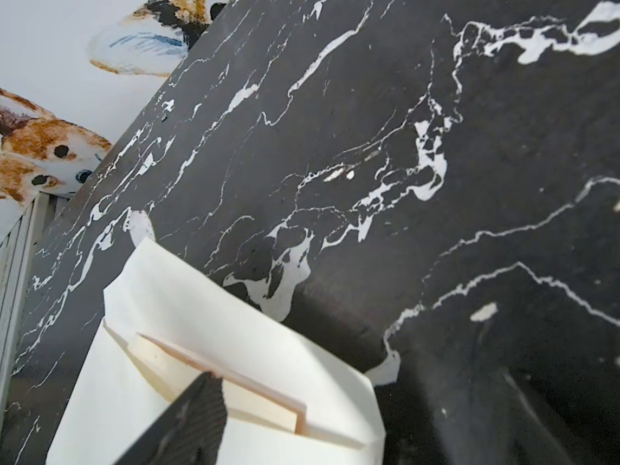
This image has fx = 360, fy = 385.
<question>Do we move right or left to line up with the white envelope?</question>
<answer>left</answer>
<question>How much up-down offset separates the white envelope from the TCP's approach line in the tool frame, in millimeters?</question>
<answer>down: 40 mm</answer>
